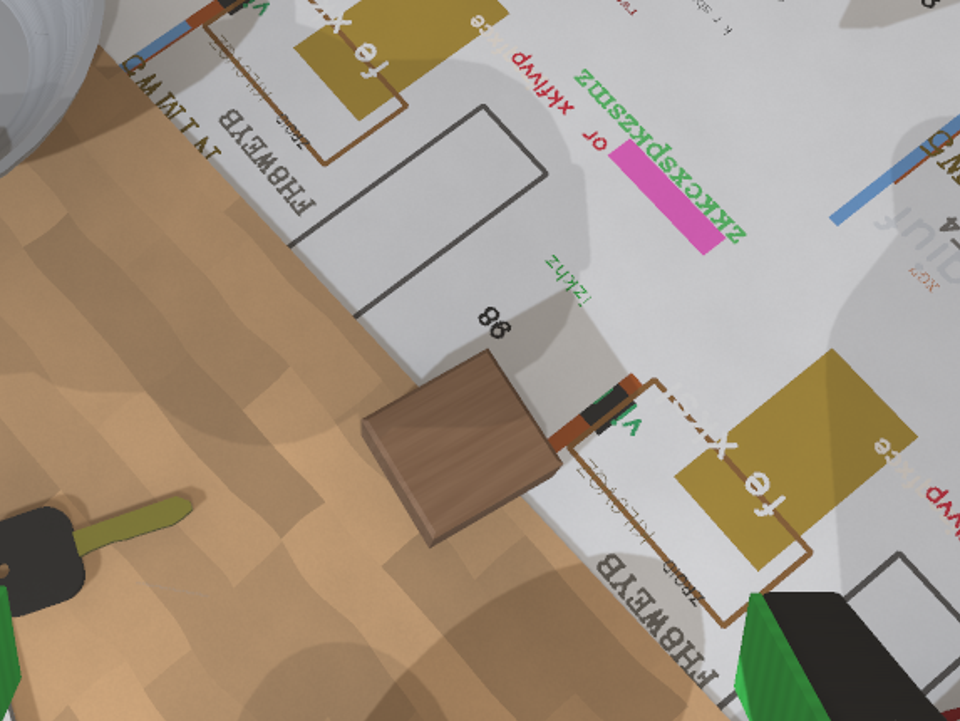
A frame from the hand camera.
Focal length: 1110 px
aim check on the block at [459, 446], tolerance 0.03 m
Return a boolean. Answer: false
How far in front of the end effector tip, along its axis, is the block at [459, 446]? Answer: around 0.13 m
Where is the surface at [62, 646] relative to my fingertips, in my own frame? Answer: left by 0.08 m, down by 0.09 m, forward by 0.11 m
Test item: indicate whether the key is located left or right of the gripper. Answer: left
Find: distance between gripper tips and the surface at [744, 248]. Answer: around 0.21 m
